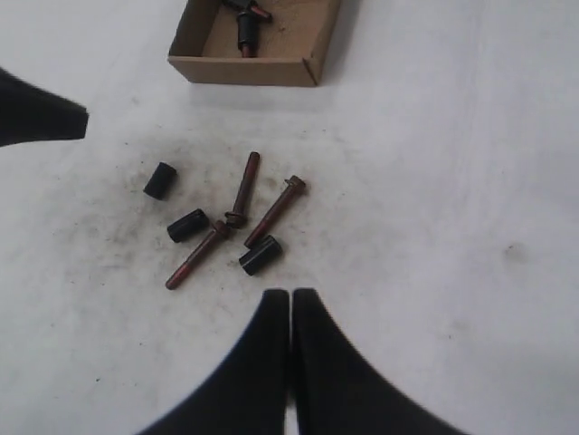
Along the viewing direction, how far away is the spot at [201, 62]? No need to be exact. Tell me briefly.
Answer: 437 millimetres from the camera.
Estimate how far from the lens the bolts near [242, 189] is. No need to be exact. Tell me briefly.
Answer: Estimated at 402 millimetres.
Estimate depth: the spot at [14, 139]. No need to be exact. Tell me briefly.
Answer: Looks like 302 millimetres.
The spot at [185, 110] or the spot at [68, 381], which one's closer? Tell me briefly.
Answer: That would be the spot at [68, 381].
